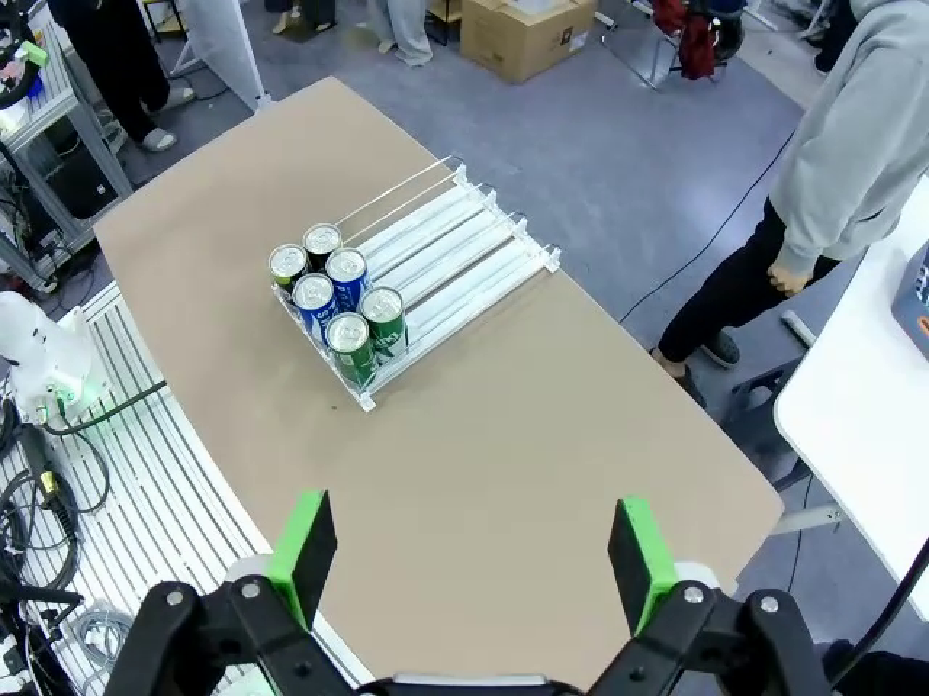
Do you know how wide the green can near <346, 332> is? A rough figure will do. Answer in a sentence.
The span of the green can near <346, 332> from edge to edge is 5cm.
